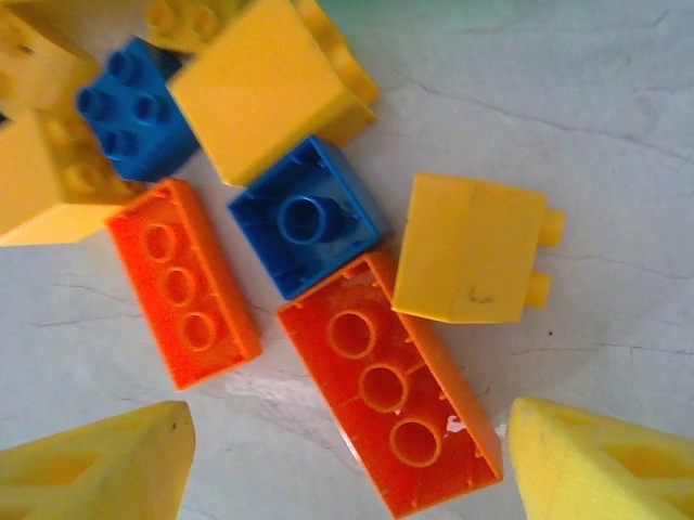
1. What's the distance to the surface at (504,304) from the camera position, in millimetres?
98 millimetres.
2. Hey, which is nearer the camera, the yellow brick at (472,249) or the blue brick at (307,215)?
The yellow brick.
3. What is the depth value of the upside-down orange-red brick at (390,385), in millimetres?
114 millimetres.
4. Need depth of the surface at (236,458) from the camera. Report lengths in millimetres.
152 millimetres.
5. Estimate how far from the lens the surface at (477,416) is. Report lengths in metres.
0.112 metres.
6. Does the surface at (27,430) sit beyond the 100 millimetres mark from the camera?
Yes.
